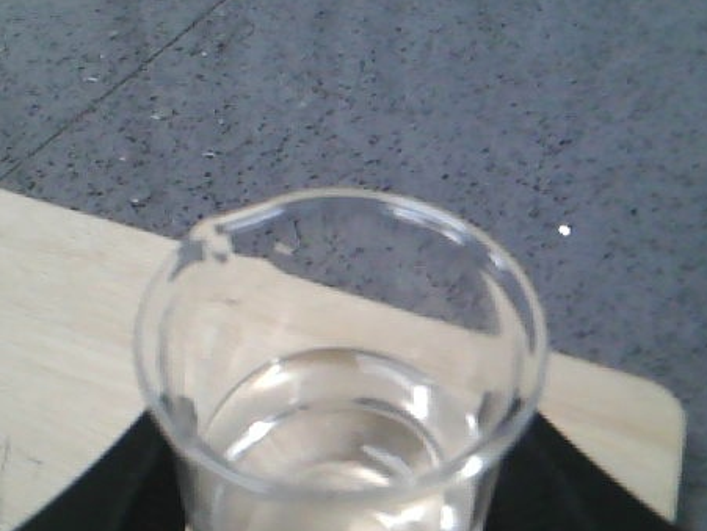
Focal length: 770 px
[request] How far does the camera sit from the spot at (3, 505), in cm? Answer in JSON.
[reply] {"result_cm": 15.0}
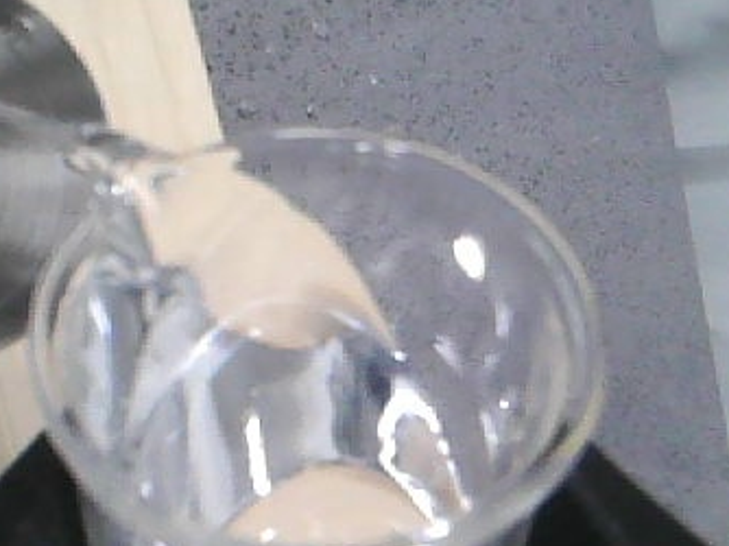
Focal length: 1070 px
[request] How far does the camera sit from the spot at (25, 509), in cm? Answer in JSON.
[reply] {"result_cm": 9.2}
